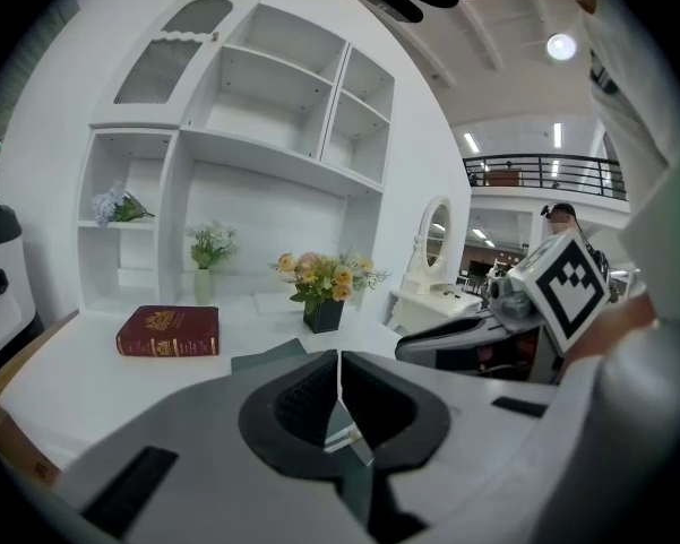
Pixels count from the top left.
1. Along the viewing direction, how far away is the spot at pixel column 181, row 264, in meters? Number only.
0.496
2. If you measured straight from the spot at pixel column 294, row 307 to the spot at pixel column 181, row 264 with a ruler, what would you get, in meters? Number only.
0.464
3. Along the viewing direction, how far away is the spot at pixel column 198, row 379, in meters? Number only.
0.229
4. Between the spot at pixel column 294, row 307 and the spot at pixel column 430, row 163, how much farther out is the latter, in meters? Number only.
0.527
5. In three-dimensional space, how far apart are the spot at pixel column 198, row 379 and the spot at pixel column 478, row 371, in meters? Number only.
0.404
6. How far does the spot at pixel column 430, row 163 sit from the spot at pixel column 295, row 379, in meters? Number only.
1.632
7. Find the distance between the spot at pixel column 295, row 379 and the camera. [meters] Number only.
0.065
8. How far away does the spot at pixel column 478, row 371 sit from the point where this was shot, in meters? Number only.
0.105
